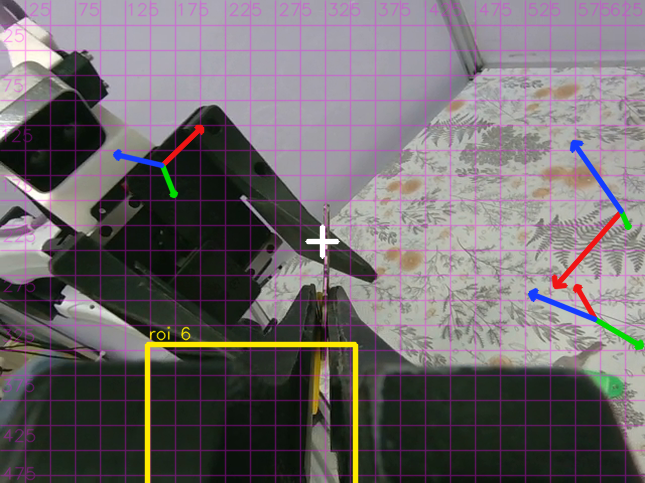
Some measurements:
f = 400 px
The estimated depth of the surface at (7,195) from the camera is 60 centimetres.
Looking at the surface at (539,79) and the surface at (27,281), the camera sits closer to the surface at (27,281).
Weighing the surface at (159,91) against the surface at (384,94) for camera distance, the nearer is the surface at (159,91).
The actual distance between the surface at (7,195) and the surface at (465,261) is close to 70 centimetres.
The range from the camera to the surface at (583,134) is 59 centimetres.
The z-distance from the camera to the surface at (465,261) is 56 centimetres.
